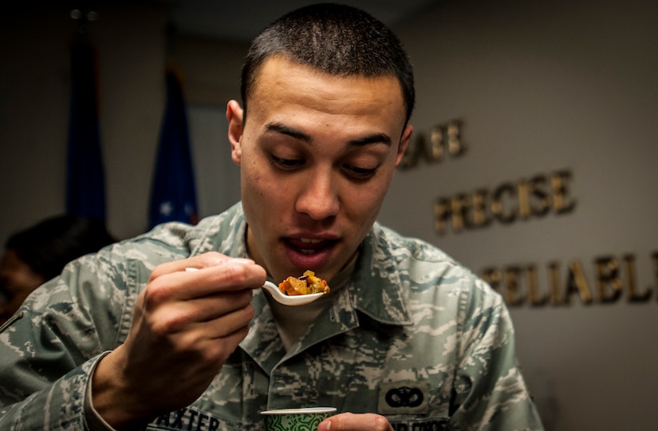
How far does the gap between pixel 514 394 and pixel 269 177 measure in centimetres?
79

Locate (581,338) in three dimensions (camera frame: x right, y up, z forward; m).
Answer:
(1.33, -0.65, 3.26)

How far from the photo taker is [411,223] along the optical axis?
4590mm

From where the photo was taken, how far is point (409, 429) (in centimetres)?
149

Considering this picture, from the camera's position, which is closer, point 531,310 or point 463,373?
point 463,373

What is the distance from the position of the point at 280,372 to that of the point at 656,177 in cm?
227

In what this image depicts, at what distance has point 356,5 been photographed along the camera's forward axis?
443 cm

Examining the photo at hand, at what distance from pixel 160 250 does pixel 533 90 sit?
2.77 metres

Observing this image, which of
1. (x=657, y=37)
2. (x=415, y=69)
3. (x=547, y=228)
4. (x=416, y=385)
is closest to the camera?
(x=416, y=385)

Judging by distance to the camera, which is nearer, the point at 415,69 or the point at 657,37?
the point at 657,37

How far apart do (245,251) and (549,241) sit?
2402mm

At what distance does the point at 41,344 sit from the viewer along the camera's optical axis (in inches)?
51.4

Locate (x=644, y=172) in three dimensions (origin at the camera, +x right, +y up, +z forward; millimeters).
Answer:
(1503, 207, 2955)

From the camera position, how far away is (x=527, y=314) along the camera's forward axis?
11.9 ft

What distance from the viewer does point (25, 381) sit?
1249 millimetres

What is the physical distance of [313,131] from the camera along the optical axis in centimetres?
122

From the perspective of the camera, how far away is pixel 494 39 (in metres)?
3.96

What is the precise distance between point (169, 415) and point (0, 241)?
319cm

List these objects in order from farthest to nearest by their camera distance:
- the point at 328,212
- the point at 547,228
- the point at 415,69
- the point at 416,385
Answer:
the point at 415,69
the point at 547,228
the point at 416,385
the point at 328,212

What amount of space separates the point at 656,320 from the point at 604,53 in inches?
54.2

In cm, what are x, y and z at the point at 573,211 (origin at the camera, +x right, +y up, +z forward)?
(131, 2, 333)

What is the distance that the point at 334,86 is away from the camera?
1.26 m

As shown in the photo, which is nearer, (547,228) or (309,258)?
(309,258)
